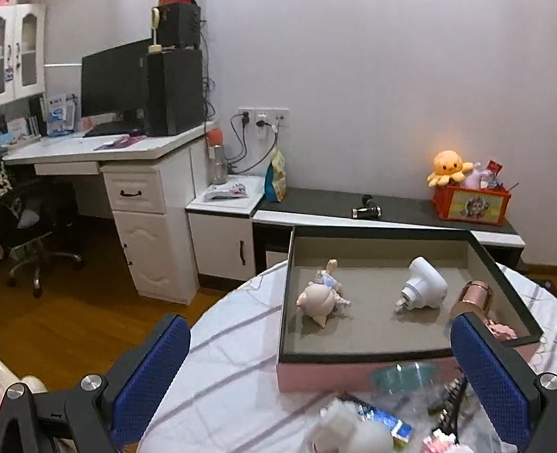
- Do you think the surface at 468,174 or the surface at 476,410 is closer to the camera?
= surface at 476,410
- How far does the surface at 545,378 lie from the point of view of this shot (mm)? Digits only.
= 53
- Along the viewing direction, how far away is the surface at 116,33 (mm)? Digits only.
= 1396
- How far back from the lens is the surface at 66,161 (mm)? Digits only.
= 1179
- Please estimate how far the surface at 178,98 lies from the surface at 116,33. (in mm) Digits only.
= 783
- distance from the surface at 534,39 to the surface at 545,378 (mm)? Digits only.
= 1699
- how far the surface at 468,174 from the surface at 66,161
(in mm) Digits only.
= 1784
